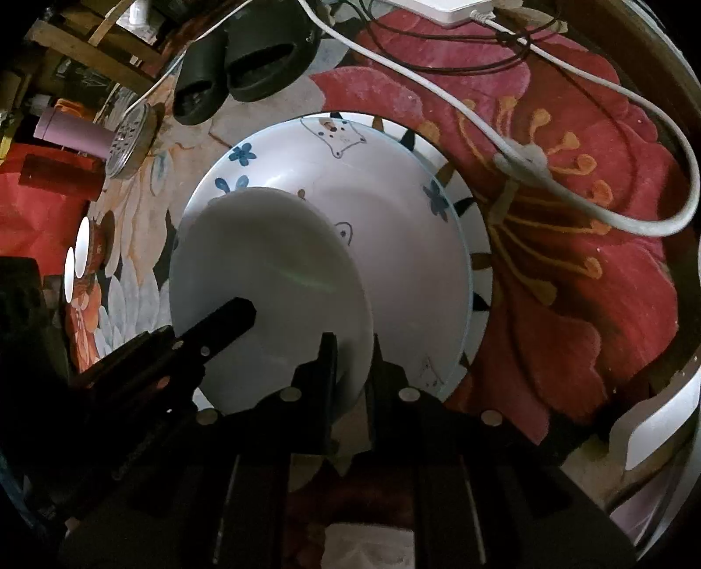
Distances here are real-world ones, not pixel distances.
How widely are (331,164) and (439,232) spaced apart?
0.07 metres

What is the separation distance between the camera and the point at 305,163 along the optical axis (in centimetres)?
14.7

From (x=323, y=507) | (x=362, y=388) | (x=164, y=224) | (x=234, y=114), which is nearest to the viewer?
(x=362, y=388)

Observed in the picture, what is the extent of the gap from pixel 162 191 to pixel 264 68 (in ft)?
0.64

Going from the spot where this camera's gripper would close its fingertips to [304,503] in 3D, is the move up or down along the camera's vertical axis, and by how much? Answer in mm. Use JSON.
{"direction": "down", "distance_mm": 169}

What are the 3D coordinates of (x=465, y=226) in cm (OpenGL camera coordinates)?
(5.1, 2.3, -10.5)

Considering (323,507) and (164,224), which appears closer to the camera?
(323,507)

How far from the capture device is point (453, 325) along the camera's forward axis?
0.349 feet

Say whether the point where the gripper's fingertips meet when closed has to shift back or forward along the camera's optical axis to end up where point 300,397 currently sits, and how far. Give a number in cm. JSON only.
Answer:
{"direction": "back", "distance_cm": 5.5}

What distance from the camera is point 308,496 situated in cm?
17.9

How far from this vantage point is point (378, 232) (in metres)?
0.14

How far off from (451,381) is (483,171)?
0.470 ft

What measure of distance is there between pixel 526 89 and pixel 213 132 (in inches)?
12.69

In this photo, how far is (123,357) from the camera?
0.361 ft

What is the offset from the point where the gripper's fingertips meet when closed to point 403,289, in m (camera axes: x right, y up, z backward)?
(0.028, 0.032, -0.002)

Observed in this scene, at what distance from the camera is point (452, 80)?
0.553 ft

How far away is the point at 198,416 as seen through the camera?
0.205ft

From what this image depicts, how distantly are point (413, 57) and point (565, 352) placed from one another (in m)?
0.27

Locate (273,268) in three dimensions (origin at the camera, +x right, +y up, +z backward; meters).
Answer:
(-0.036, 0.005, -0.132)

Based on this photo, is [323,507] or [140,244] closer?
[323,507]

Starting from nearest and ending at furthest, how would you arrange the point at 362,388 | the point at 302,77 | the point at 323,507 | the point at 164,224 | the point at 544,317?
the point at 362,388 → the point at 544,317 → the point at 323,507 → the point at 302,77 → the point at 164,224

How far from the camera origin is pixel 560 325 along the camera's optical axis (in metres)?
0.14

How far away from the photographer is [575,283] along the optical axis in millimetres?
135

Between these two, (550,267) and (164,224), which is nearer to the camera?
(550,267)

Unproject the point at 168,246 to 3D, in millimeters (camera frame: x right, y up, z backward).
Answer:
(-204, 38, -260)

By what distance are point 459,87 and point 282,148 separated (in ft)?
0.52

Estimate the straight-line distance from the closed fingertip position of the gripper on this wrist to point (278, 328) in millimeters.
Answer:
39
